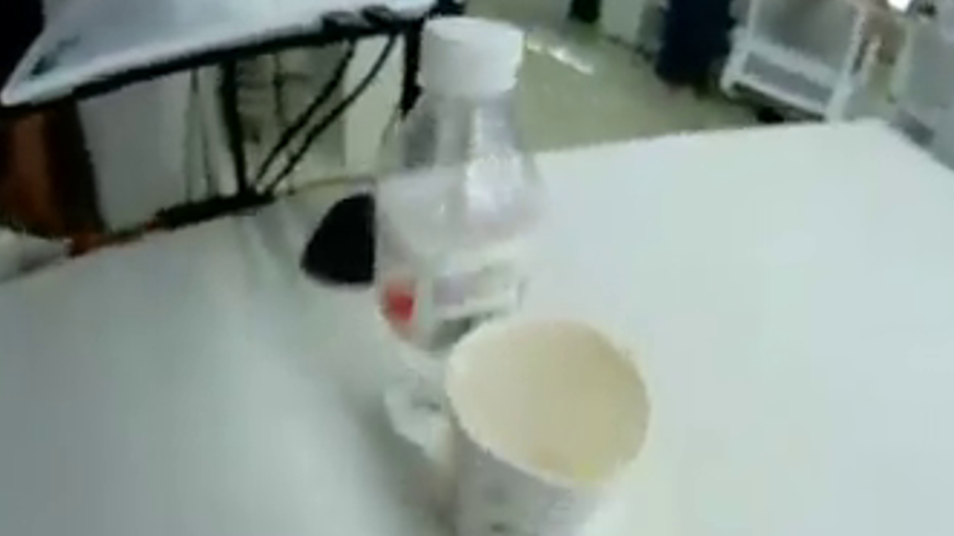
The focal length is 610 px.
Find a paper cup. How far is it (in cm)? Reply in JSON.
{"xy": [546, 399], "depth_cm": 20.3}
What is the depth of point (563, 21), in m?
4.104
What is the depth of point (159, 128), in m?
1.457
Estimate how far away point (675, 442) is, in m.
0.279
